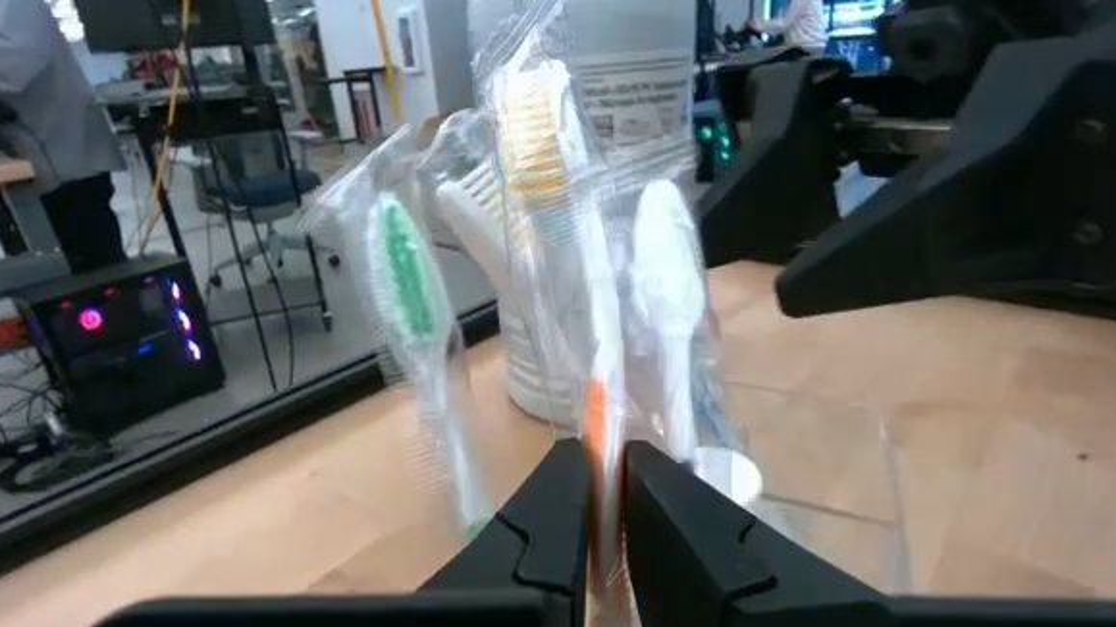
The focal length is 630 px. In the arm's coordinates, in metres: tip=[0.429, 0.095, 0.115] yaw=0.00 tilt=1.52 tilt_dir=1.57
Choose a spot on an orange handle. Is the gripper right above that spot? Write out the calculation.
Orange handle: at (596, 429)
Going straight down, the gripper lands at: (602, 462)
Gap right in the picture ≈ -0.001 m
Gap up in the picture ≈ 0.000 m
Picture right, in the arm's axes = (cos(yaw), sin(yaw)) = (cos(0.00), sin(0.00)) = (1.000, 0.000)
Picture up, in the arm's axes = (-sin(yaw), cos(yaw)) = (0.000, 1.000)
Move = gap right * picture right + gap up * picture up = -0.001 * (1.000, 0.000) + 0.000 * (0.000, 1.000) = (-0.001, 0.000) m
Goal = tip + move = (0.429, 0.095) + (-0.001, 0.000) = (0.428, 0.095) m
Distance to move = sqrt((-0.001)^2 + 0.000^2) = 0.001 m
Lined up (within 0.02 m)? 0.001 < 0.02, so yes
